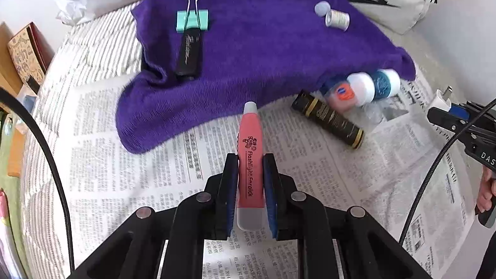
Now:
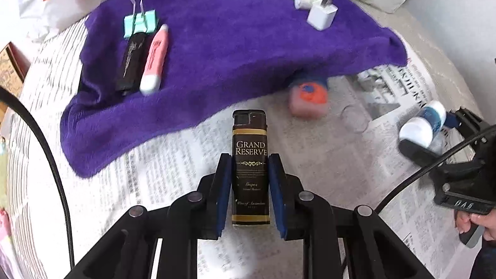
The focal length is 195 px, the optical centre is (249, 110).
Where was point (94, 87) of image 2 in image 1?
[158, 68]
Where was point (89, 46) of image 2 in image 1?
[146, 31]
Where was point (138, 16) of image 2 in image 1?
[191, 12]
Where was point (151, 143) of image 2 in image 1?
[212, 124]
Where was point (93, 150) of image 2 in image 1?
[155, 125]
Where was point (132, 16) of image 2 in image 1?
[185, 12]
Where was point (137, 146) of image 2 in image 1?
[197, 126]
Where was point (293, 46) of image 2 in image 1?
[326, 56]
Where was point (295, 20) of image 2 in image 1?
[327, 34]
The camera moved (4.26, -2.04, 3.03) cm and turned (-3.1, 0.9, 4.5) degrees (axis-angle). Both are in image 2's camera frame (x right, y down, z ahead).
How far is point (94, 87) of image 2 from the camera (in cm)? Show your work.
Match in image 1: (158, 68)
Lens distortion: too large to triangulate
Depth by eye ≈ 12.3 cm
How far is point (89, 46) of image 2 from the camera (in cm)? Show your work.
Match in image 1: (146, 31)
Lens distortion: too large to triangulate
Depth by eye ≈ 14.1 cm
